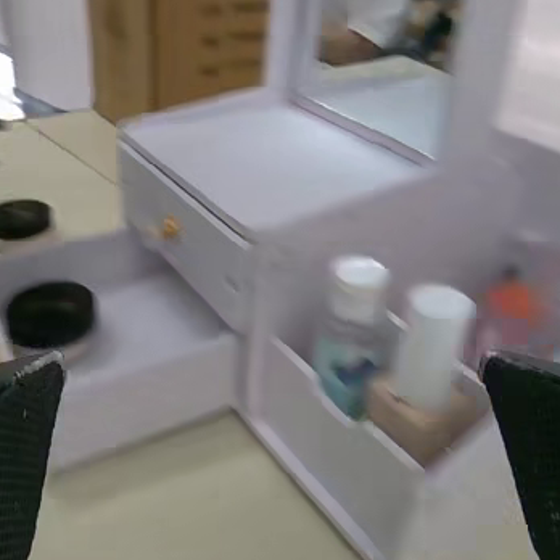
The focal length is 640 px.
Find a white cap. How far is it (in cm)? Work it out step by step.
Location: (359, 287)
Edges: (358, 322), (362, 256)
Size in the image = sqrt((362 - 358)**2 + (322 - 256)**2) = 66 px
Actual size ~ 2.8 cm
Distance = focal length * actual size / size in the image = 640 * 2.8 / 66 = 27.2 cm
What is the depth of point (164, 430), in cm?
32.4
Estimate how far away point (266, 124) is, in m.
0.39
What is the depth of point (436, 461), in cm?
25.6
